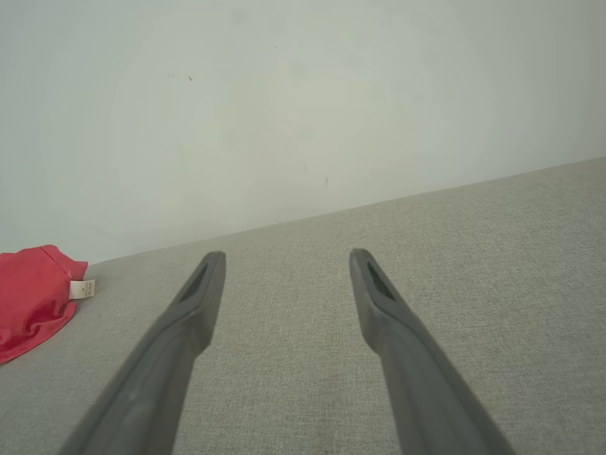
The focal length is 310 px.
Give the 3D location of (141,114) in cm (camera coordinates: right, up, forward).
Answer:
(-32.1, 22.5, 62.4)

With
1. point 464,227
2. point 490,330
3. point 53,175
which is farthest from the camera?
point 53,175

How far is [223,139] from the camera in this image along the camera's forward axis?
616 millimetres

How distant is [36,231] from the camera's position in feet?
2.679

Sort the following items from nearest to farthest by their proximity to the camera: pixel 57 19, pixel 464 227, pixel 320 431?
pixel 320 431 < pixel 464 227 < pixel 57 19

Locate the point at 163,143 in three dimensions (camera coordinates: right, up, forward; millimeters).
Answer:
(-287, 173, 641)

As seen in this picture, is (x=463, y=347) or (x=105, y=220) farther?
(x=105, y=220)

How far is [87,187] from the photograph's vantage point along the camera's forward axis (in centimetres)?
72.3

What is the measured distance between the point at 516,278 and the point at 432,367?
0.220 metres

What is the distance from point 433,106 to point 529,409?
48.5 cm

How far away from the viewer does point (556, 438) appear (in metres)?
0.143

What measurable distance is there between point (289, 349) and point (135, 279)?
12.57 inches

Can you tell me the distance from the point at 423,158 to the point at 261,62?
1.079ft

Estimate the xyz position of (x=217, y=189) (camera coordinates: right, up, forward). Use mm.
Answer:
(-182, 80, 666)

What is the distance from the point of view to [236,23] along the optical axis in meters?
0.526

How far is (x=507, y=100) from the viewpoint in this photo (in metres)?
0.503

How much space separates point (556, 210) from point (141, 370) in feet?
1.223

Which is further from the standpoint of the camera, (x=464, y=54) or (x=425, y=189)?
(x=425, y=189)

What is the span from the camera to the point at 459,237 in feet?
0.997

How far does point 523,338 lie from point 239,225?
582mm

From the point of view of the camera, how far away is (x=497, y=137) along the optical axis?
529 mm

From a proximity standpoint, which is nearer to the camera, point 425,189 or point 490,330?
point 490,330

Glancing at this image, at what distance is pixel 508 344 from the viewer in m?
0.192
